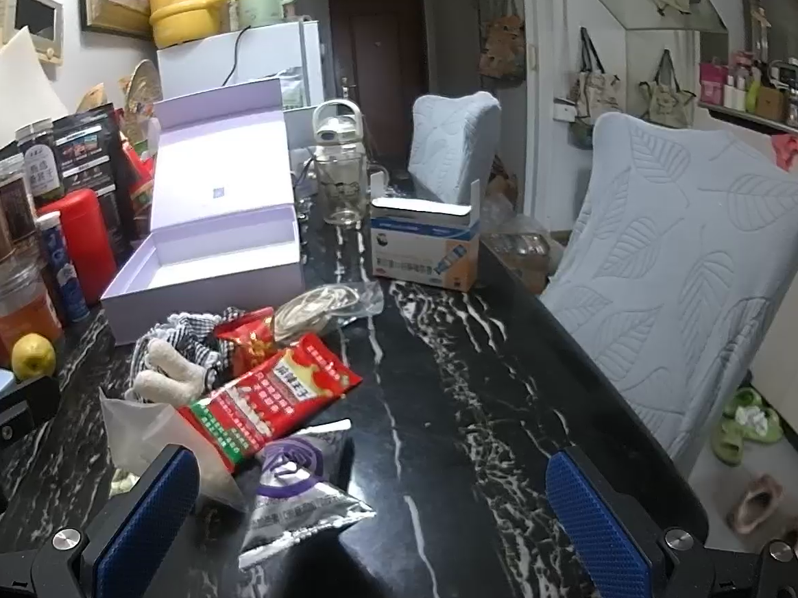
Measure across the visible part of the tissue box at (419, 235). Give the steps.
Physical size ≈ 12.4 cm
Endpoints: (369, 235), (479, 237)
Size in the image = √((479 - 369)² + (237 - 235)²) = 110 px
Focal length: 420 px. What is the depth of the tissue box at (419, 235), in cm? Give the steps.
Depth = focal length × physical size / size in the image = 420 × 12.4 / 110 = 47.3 cm
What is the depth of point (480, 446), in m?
0.268
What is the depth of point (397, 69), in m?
3.510
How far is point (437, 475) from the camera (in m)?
0.251
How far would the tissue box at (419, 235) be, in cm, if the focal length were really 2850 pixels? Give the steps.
Depth = focal length × physical size / size in the image = 2850 × 12.4 / 110 = 321.3 cm
